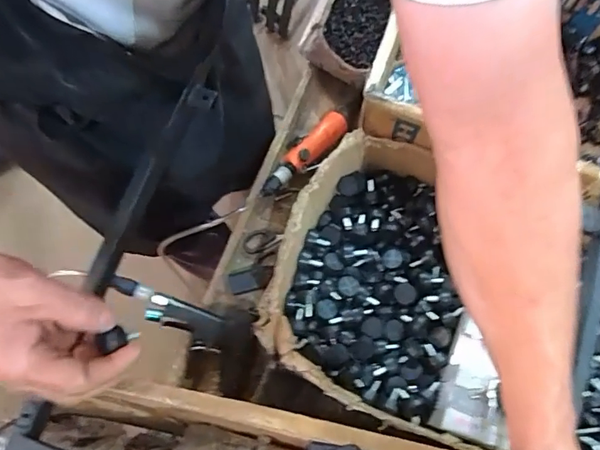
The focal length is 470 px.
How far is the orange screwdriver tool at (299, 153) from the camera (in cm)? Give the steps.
Edges: (263, 195), (345, 116)
Actual span across the line of sight ≈ 18.4 cm
Span in pixels = √((345 - 263)² + (195 - 116)²) = 114 px
Depth = focal length · actual span / span in pixels = 470 · 18.4 / 114 = 75.9 cm
